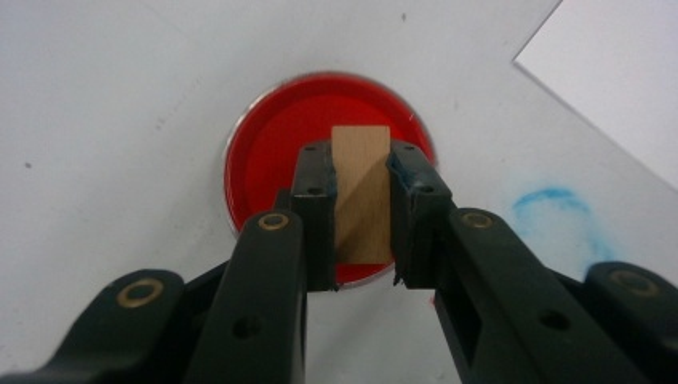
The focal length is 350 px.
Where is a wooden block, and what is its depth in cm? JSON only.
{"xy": [360, 143], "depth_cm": 9.8}
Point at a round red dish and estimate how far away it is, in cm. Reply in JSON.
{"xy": [319, 101], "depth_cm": 12.9}
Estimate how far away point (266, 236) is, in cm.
7.2
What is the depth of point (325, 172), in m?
0.090
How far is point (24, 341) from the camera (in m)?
0.136
